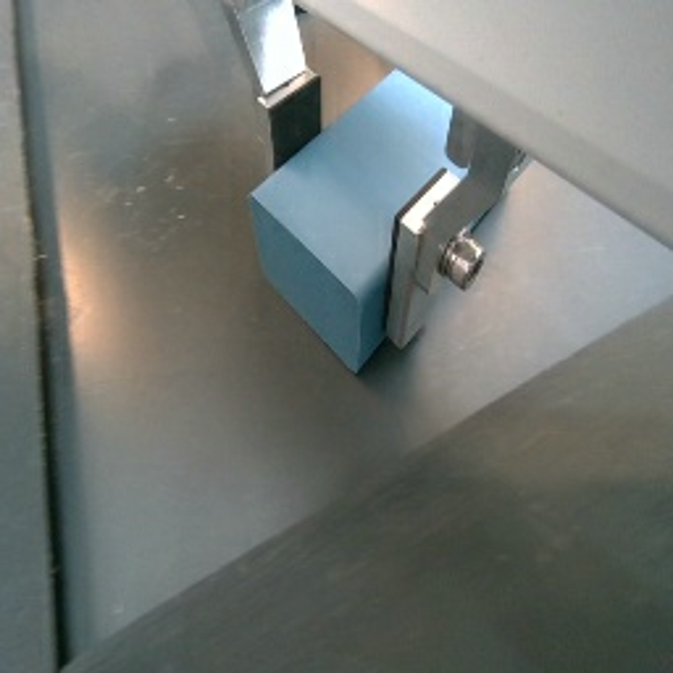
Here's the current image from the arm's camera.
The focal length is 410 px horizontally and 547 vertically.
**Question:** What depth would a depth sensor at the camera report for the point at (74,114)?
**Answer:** 20.1 centimeters

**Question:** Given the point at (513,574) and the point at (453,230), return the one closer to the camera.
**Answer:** the point at (513,574)

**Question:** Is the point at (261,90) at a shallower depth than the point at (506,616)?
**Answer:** no

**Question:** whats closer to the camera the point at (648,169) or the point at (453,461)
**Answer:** the point at (648,169)

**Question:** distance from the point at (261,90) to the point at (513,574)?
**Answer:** 12.3 centimeters

